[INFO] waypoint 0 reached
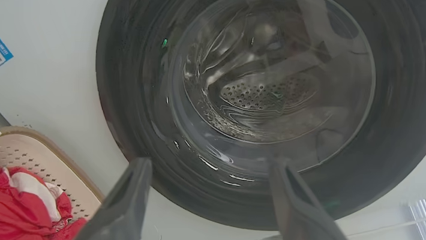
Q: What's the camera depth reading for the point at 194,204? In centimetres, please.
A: 51.6
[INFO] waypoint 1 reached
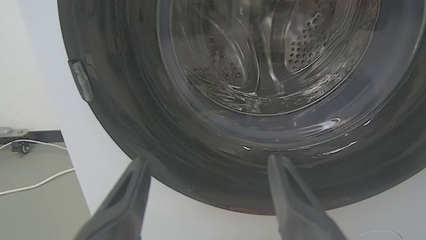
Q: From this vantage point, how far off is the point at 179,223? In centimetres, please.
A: 48.7
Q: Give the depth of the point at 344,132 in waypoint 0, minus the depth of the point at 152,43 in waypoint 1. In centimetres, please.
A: 10.2
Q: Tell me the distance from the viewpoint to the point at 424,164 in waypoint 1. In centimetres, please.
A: 36.2
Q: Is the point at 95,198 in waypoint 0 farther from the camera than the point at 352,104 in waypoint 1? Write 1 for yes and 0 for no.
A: 1
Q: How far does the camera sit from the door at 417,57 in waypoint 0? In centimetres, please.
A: 36.2
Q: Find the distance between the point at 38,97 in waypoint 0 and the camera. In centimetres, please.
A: 51.5
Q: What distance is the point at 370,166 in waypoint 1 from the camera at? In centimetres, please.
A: 37.4
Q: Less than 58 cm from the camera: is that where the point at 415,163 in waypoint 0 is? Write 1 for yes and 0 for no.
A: 1
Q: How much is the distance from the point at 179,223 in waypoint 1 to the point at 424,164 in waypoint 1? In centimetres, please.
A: 37.5
